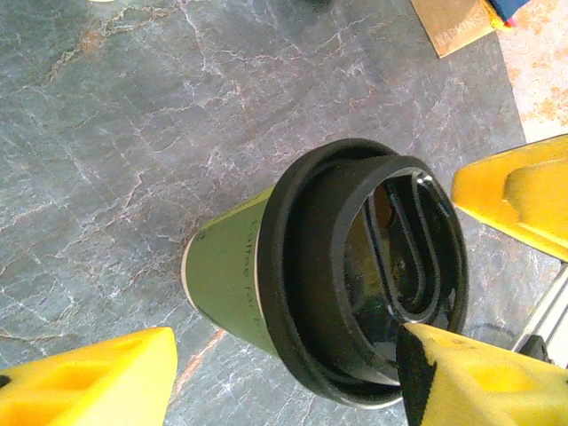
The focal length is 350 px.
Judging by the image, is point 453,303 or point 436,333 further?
point 453,303

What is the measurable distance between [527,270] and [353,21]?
0.39m

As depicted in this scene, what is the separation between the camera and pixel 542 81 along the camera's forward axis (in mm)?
528

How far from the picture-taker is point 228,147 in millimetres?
217

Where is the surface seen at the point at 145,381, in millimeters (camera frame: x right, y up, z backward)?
(-30, -37, -77)

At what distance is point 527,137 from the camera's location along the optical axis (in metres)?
0.56

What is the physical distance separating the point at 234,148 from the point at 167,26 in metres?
0.08

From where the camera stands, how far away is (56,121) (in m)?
0.16

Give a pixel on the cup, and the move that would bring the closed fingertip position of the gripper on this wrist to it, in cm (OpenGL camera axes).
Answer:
(231, 275), offset (-1.9, 1.2, -3.4)

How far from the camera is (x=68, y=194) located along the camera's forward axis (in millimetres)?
163

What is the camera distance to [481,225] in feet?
1.30

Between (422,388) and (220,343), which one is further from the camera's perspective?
(220,343)

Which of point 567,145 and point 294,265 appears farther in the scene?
point 567,145

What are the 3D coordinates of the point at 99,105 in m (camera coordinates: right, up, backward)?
(-0.092, 0.055, -0.177)

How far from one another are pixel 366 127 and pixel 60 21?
0.740 ft

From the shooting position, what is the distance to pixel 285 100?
25.0 cm

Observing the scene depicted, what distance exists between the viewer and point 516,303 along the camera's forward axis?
422 millimetres
